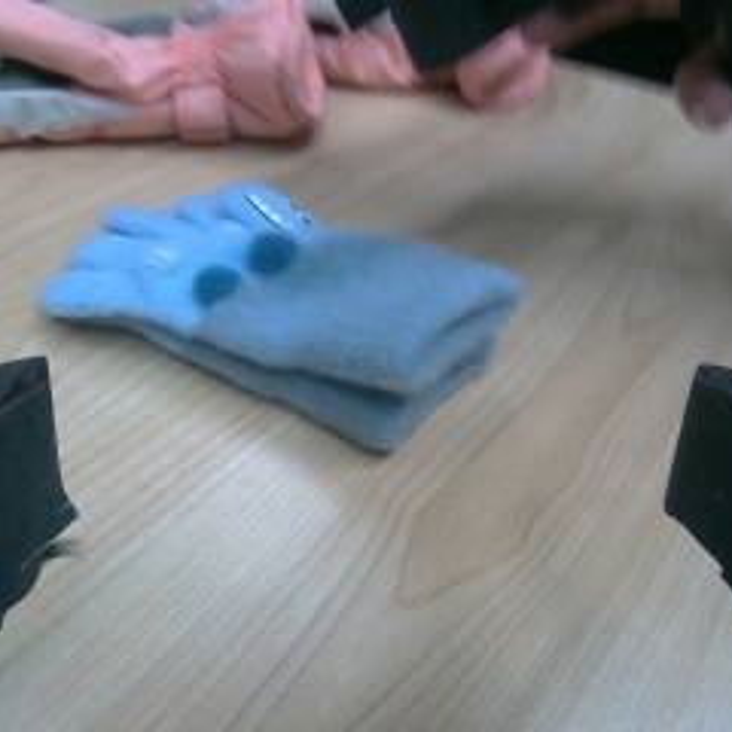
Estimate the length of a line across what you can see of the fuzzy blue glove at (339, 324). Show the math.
True size ≈ 12.7 cm
Endpoints: (91, 238), (477, 373)
Size in the image = √((477 - 91)² + (373 - 238)²) = 409 px
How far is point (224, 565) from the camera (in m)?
0.144
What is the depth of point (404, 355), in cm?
15.8
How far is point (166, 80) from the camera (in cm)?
28.0
